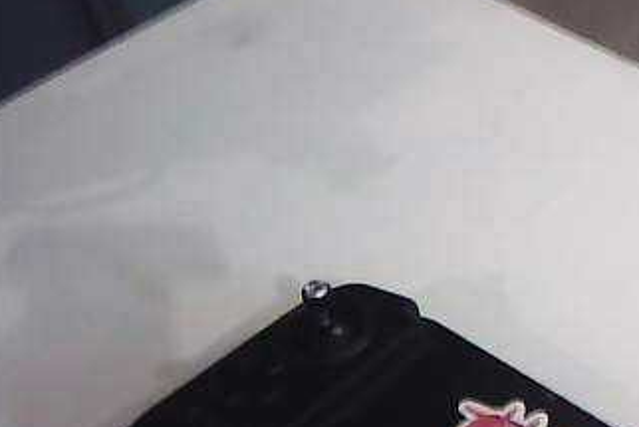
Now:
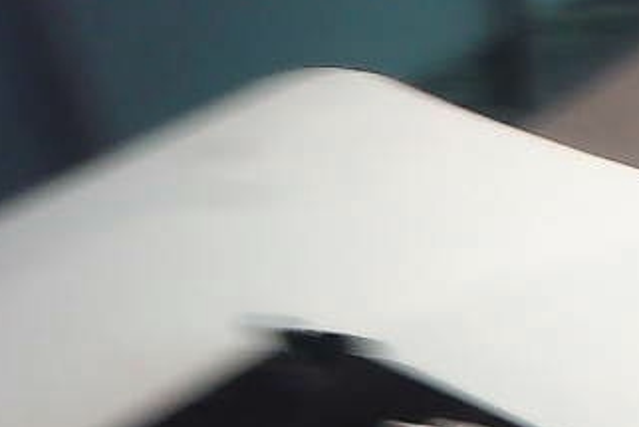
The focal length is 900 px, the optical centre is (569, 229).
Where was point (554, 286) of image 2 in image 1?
[590, 225]
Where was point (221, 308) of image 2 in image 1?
[242, 229]
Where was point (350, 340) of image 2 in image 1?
[383, 296]
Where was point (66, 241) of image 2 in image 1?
[74, 136]
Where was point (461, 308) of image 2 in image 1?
[493, 245]
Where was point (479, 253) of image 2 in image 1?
[511, 179]
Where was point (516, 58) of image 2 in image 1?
out of view
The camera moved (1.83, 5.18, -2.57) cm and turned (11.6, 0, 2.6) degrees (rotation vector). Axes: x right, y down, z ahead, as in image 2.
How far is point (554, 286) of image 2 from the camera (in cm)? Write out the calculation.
Match in image 1: (590, 225)
Lens distortion: small
Without the rotation = (590, 225) rotated by (-11.6, 0, -2.6) degrees = (594, 409)
Disparity in y = 409 − 286 = 123 px
Pixels from centre = 409 − 229 = 180 px
Depth = (focal length × move down − pixels from centre × move ahead) / disparity = (900 × 5.18 − 180 × (-2.57)) / 123 = (4662 − (-462.6)) / 123 = 5124.6 / 123 = 41.7 cm
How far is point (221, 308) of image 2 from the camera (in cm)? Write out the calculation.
Match in image 1: (242, 229)
Lens distortion: small
Without the rotation = (242, 229) rotated by (-11.6, 0, -2.6) degrees = (239, 429)
Disparity in y = 429 − 308 = 121 px
Pixels from centre = 429 − 229 = 200 px
Depth = (focal length × move down − pixels from centre × move ahead) / disparity = (900 × 5.18 − 200 × (-2.57)) / 121 = (4662 − (-514)) / 121 = 5176 / 121 = 42.8 cm
